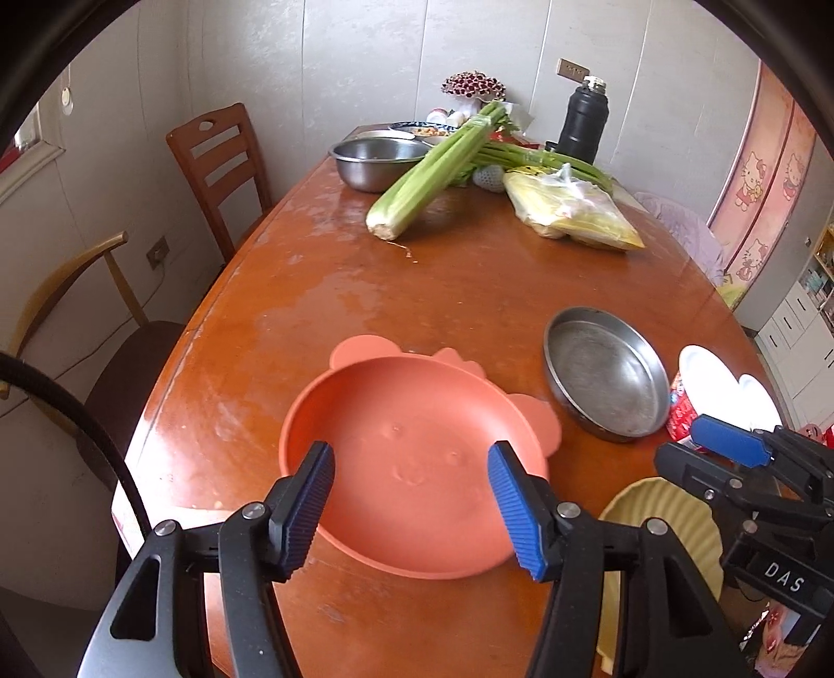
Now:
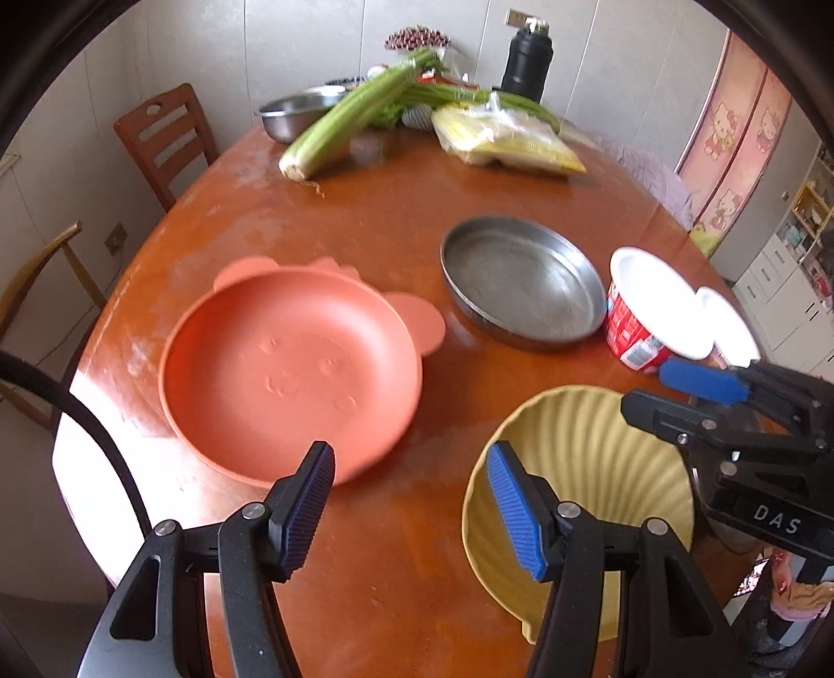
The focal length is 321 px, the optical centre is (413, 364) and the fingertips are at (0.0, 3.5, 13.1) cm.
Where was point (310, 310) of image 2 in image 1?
[432, 399]
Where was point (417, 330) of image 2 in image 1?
[541, 433]
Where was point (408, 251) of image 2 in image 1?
[508, 336]
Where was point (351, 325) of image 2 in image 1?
[474, 419]
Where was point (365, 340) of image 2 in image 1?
[488, 436]
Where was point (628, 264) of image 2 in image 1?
[692, 361]
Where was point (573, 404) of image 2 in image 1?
[645, 496]
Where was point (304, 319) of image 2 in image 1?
[426, 408]
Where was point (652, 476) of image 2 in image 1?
[693, 546]
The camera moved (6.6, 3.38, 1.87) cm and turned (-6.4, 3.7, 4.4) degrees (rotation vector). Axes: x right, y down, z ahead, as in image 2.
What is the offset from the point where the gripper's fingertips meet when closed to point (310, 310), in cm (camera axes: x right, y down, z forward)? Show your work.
Match in image 1: (432, 399)
Lens distortion: small
With the camera's turn undone = (432, 399) rotated by (6.4, -3.7, -4.4) degrees = (412, 362)
Shift in x = 412 − 310 = 102 px
Pixels from centre = 412 − 413 = -1 px
Depth = (focal length × move right − pixels from centre × move ahead) / shift = (321 × 6.6 − (-1) × 1.87) / 102 = (2118.6 − (-1.87)) / 102 = 2120.47 / 102 = 20.8 cm
Right of the camera ≈ -7.0 cm
Down from the camera ≈ -3.7 cm
Offset = (right, down, depth) − fingertips = (-7.0, -3.7, 20.8) − (0.0, 3.5, 13.1) = (-7.0, -7.2, 7.7) cm
Would closing now pinch that exact spot? no
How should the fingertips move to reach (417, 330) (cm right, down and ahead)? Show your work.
Match in image 1: (541, 433)
Lens distortion: too large to triangulate
Estimated depth ≈ 17.5 cm
Right of the camera = (x − centre x) × depth / focal length = (417 − 413) × 17.5 / 321 = 0.2 cm
Down from the camera = (y − centre y) × depth / focal length = (330 − 364) × 17.5 / 321 = -1.9 cm
Offset = (right, down, depth) − fingertips = (0.2, -1.9, 17.5) − (0.0, 3.5, 13.1) = (0.2, -5.4, 4.4) cm
Would closing now pinch that exact spot? no
